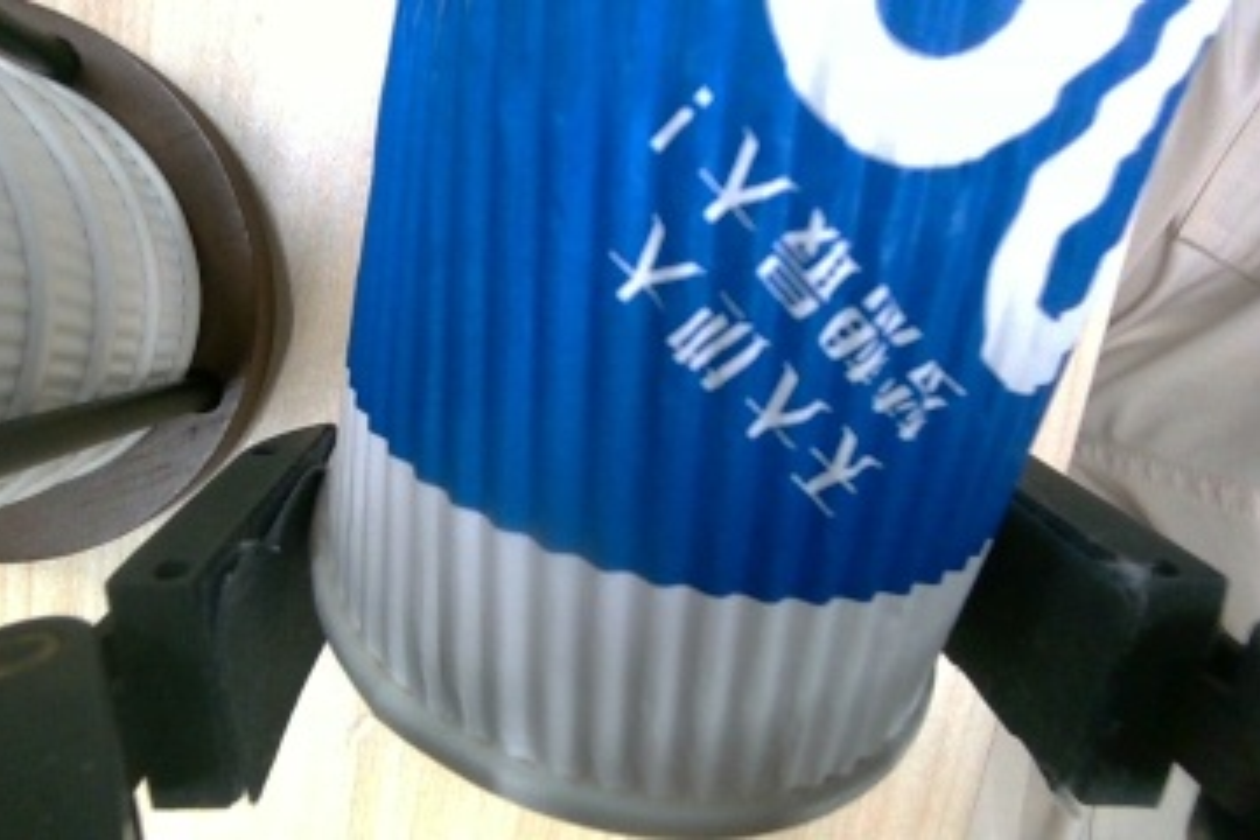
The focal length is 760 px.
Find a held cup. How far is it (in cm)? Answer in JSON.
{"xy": [684, 404], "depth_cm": 4.3}
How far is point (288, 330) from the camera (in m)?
0.156
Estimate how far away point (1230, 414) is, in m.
0.229
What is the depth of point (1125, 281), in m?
0.248
